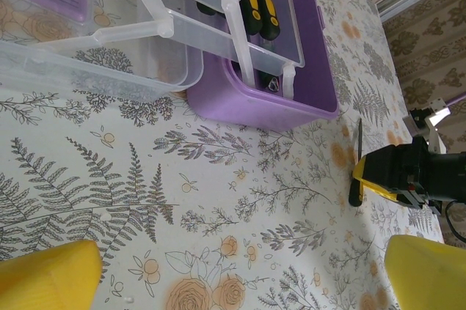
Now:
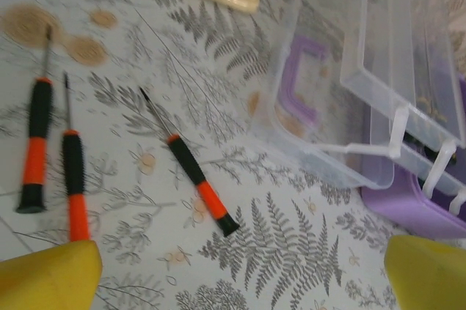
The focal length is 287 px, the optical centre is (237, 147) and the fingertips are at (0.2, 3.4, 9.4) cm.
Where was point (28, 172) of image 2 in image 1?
out of view
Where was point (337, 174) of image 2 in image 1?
[122, 83]
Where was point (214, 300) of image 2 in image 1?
out of view
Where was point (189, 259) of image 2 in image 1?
out of view
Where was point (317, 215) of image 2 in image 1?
[119, 148]
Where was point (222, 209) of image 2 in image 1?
out of view
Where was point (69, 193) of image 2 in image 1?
out of view
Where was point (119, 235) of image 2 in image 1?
out of view
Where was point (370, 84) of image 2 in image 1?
out of view
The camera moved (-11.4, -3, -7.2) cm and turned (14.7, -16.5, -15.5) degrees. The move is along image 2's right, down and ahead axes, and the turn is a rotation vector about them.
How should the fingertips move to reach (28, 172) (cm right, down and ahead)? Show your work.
Match in image 1: out of view, so can't triangulate
Depth by eye ≈ 17.9 cm
Right of the camera ≈ -13.2 cm
Down from the camera ≈ 1.6 cm
From the fingertips = (right, down, depth) - fingertips = (-13.2, 1.6, 17.9) - (0.2, 3.4, 9.4) = (-13.4, -1.8, 8.5) cm
Is that point where the fingertips would close? no
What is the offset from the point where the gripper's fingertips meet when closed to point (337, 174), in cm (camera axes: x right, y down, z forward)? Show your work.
Match in image 1: (122, 83)
Lens distortion: small
Without the rotation = (122, 83) rotated by (-14.7, 16.5, 15.5) degrees = (221, 144)
Parallax in x = 221 - 337 = -116 px
Pixels from centre = 221 - 237 = -16 px
Depth = (focal length × move right - pixels from centre × move ahead) / parallax = (287 × (-11.4) - (-16) × (-7.2)) / (-116) = (-3271.8 - 115.2) / (-116) = -3387 / (-116) = 29.2 cm
Right of the camera = (x - centre x) × depth / focal length = (337 - 237) × 29.2 / 287 = 10.2 cm
Down from the camera = (y - centre y) × depth / focal length = (174 - 147) × 29.2 / 287 = 2.7 cm
From the fingertips = (right, down, depth) - fingertips = (10.2, 2.7, 29.2) - (0.2, 3.4, 9.4) = (10.0, -0.7, 19.8) cm
Is that point where the fingertips would close? no
